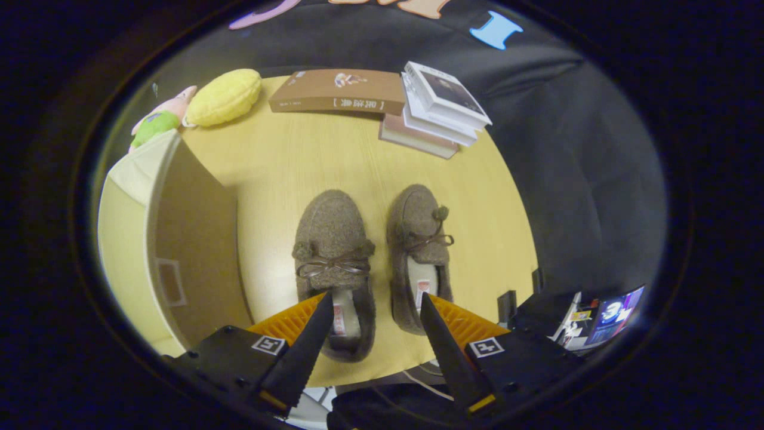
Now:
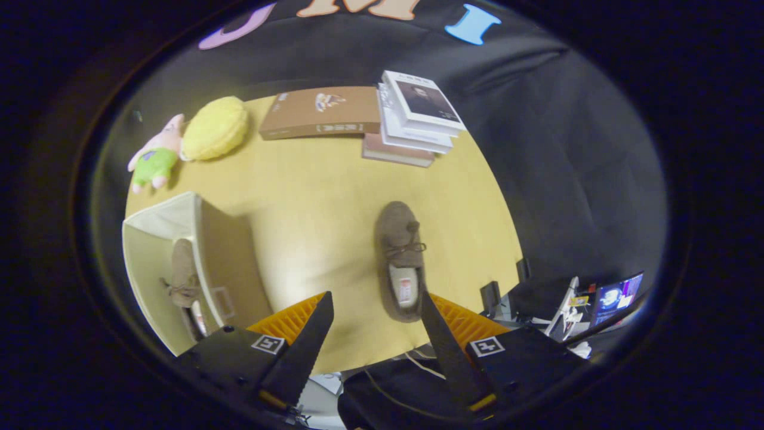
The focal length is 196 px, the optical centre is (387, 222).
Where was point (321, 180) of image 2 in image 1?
[331, 157]
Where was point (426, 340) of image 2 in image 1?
[431, 353]
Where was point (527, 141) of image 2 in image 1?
[542, 149]
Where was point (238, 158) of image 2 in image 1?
[242, 127]
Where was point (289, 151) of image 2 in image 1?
[299, 125]
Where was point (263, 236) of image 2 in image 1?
[252, 213]
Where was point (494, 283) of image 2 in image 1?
[512, 292]
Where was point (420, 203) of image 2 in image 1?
[439, 196]
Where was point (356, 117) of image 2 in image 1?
[378, 95]
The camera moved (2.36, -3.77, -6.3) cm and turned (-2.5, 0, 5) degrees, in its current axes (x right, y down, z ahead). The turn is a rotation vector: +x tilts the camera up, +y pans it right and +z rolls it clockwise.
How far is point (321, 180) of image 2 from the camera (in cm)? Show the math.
Same point in image 1: (331, 157)
Lens distortion: too large to triangulate
Estimated depth ≈ 36.8 cm
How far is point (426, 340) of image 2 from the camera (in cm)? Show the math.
Same point in image 1: (431, 353)
Lens distortion: too large to triangulate
Estimated depth ≈ 33.4 cm
